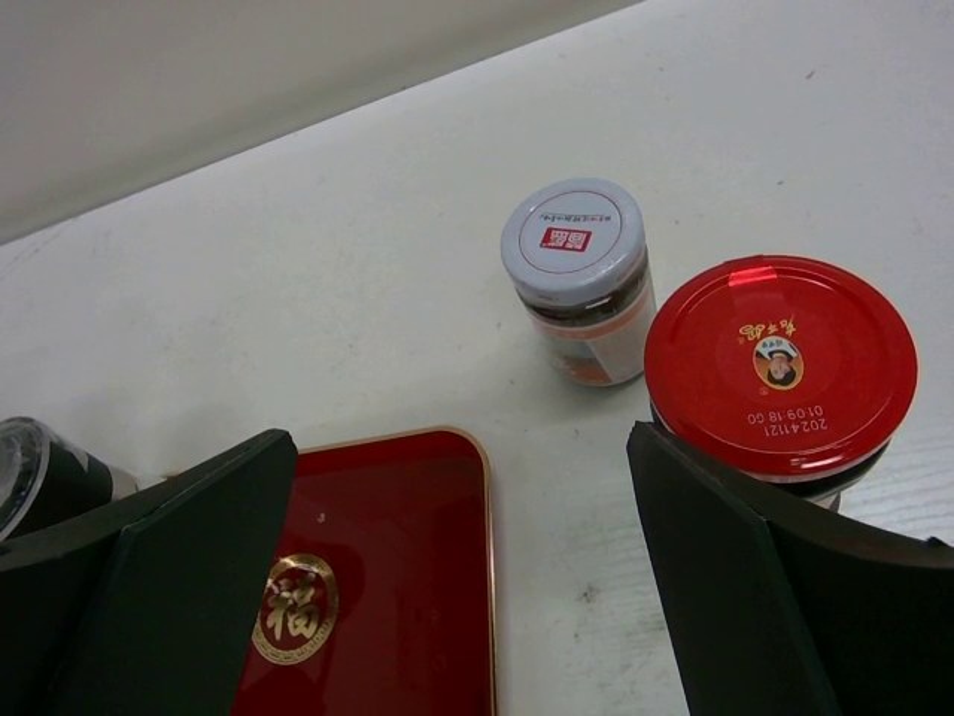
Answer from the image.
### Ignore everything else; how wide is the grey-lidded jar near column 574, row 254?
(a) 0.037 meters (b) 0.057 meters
b

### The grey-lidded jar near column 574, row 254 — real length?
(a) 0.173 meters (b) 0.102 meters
b

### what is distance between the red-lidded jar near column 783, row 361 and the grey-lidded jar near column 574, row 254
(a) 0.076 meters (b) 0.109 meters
b

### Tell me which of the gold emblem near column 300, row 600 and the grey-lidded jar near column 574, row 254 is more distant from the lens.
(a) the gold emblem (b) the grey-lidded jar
a

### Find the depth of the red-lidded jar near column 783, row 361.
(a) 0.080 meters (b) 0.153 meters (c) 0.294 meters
b

